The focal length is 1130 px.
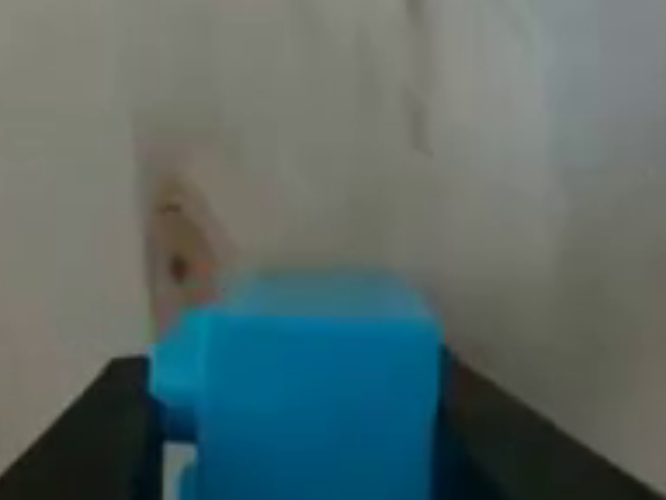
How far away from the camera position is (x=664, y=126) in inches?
4.78

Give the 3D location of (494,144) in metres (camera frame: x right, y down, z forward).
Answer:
(0.016, -0.011, 0.121)

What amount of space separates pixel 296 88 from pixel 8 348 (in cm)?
4.3

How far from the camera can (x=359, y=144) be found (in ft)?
0.397

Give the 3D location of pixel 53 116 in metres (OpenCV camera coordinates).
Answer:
(-0.031, -0.015, 0.120)

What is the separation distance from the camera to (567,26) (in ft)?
0.395

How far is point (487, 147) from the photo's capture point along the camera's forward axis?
12.1cm

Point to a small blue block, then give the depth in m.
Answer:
(306, 487), 0.090 m

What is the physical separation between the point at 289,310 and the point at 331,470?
0.043 ft

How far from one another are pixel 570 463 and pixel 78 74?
0.219 feet

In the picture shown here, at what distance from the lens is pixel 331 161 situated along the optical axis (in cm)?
12.1

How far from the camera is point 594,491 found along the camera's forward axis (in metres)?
0.080

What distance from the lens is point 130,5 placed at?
4.70 inches

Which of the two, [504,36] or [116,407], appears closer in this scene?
[116,407]

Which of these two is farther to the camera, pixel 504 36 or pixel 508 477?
pixel 504 36

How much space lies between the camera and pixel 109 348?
0.403ft
